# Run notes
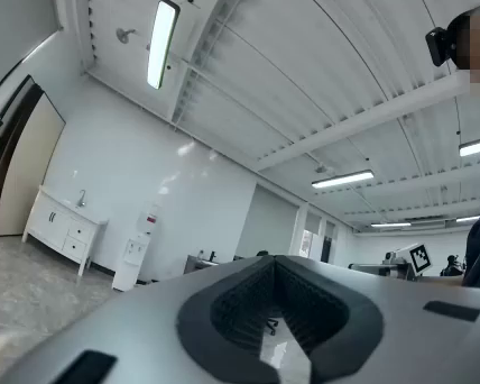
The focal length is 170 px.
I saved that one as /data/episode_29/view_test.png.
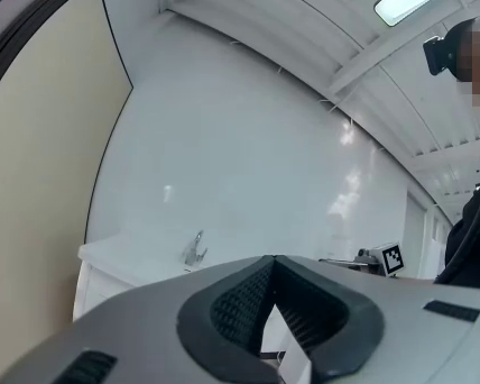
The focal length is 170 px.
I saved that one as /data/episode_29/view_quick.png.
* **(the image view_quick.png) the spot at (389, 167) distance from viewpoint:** 1.92 metres.
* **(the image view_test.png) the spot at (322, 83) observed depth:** 1.46 metres.
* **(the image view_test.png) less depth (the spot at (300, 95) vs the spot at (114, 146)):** The spot at (300, 95).
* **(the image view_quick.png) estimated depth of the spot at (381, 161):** 1.87 metres.
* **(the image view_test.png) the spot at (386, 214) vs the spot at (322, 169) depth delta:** 0.66 metres.
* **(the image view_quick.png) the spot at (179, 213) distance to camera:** 1.22 metres.
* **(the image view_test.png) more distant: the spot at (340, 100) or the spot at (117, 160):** The spot at (117, 160).
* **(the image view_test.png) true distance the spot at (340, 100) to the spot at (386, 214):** 3.95 metres.
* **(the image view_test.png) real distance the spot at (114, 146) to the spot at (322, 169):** 3.77 metres.
